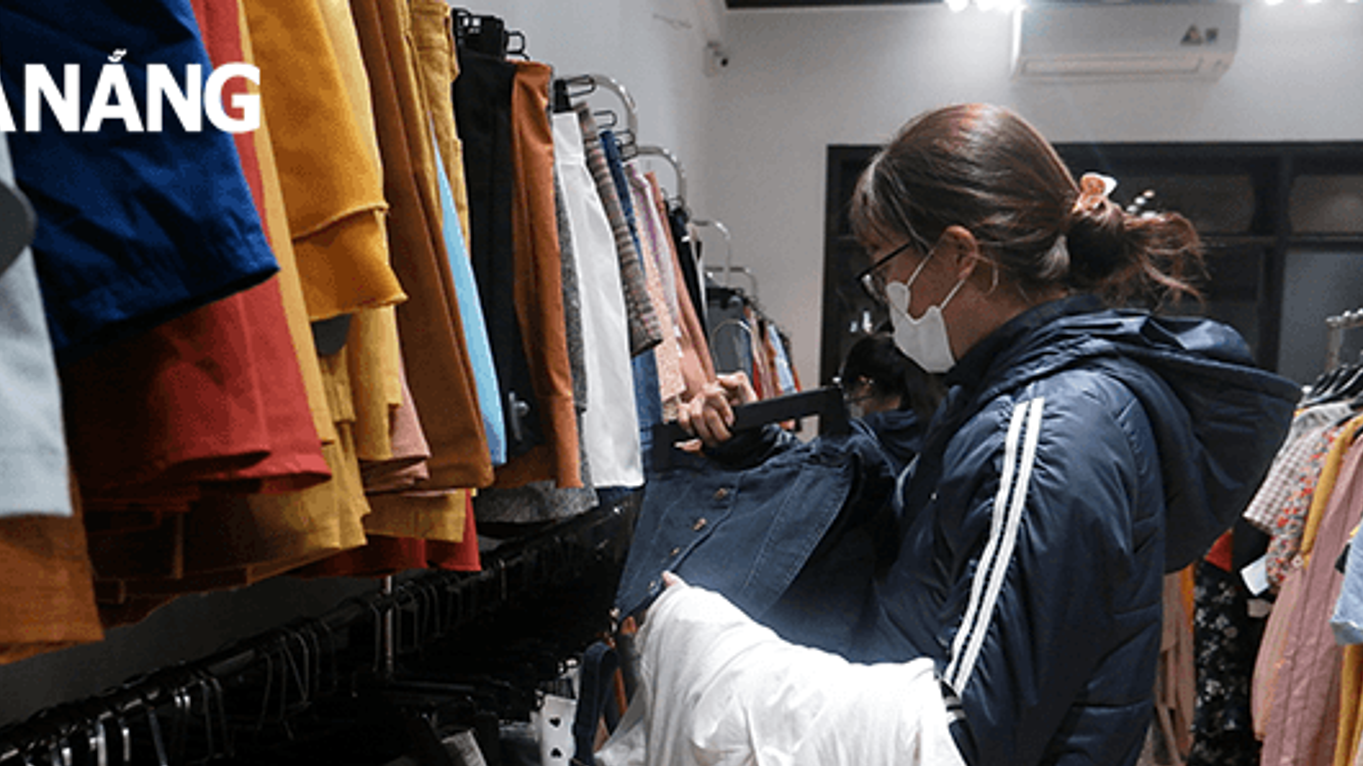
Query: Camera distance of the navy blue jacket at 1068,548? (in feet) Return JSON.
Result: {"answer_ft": 4.5}
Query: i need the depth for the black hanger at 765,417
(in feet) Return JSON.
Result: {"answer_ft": 5.7}
